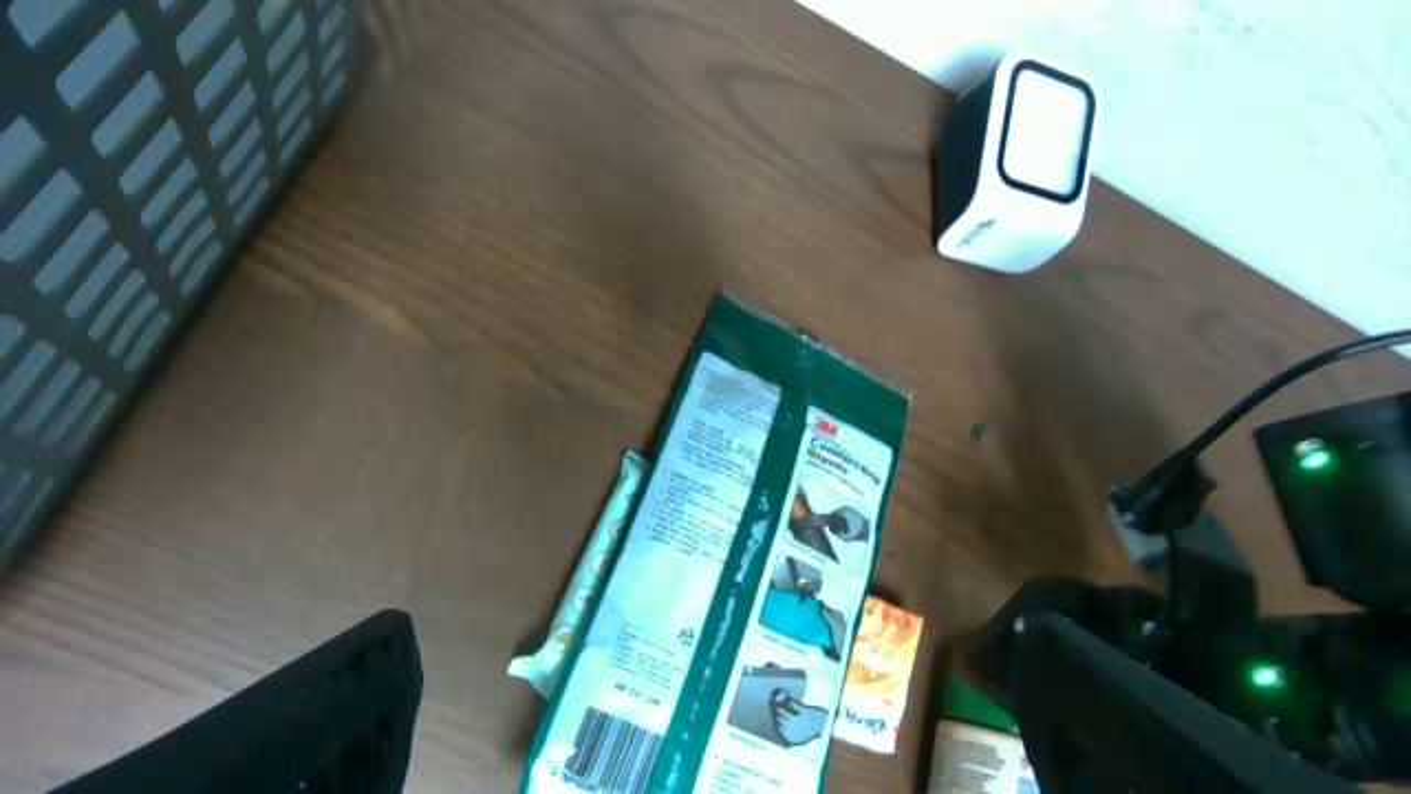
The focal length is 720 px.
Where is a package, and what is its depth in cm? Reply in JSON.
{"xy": [693, 704], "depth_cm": 32.6}
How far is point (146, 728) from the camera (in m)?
0.291
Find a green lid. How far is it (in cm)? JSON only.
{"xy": [966, 706], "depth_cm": 38.3}
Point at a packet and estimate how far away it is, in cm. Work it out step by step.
Position in the image: (536, 669)
Opposite edges: (529, 681), (630, 451)
Apparent size = √((630 − 529)² + (681 − 451)²) = 251 px
Actual size ≈ 12.5 cm
Depth = focal length × actual size ÷ apparent size = 720 × 12.5 ÷ 251 = 35.9 cm
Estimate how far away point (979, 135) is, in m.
0.472
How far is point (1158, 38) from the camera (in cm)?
48.0
